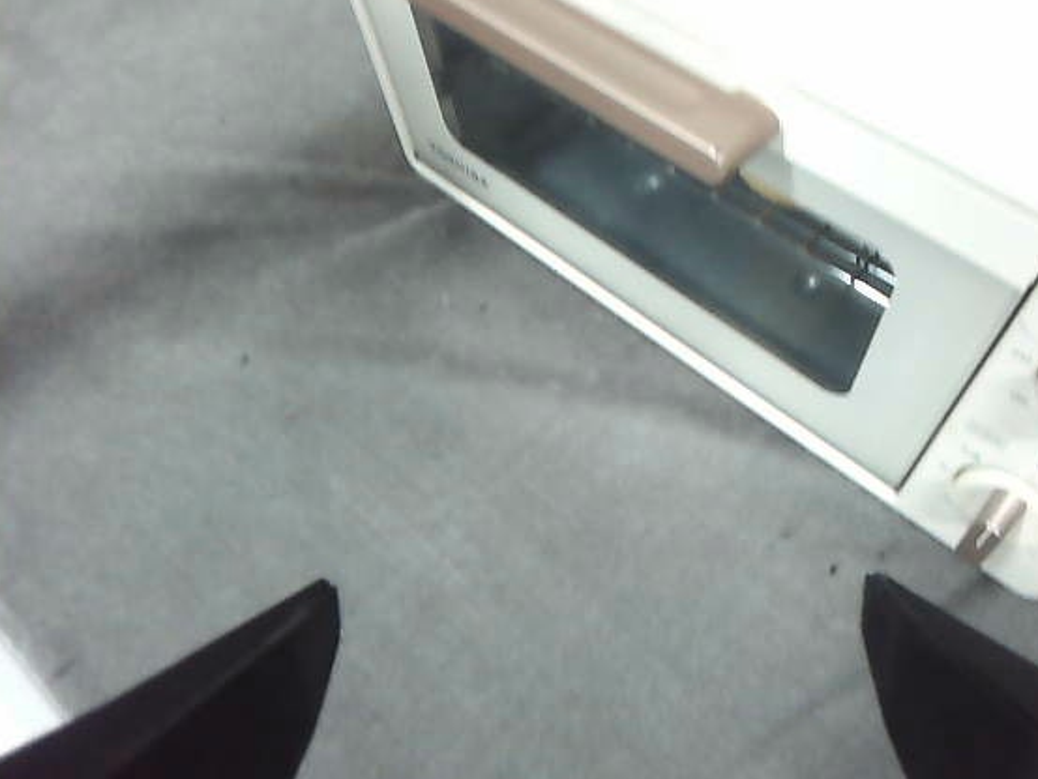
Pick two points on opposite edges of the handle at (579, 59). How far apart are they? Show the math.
Real size ≈ 2.5 cm
Endpoints: (561, 93), (600, 23)
Size in the image = sqrt((600 - 561)^2 + (93 - 23)^2) = 80 px
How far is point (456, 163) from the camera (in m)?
0.427
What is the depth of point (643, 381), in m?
0.420
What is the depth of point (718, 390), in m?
0.415
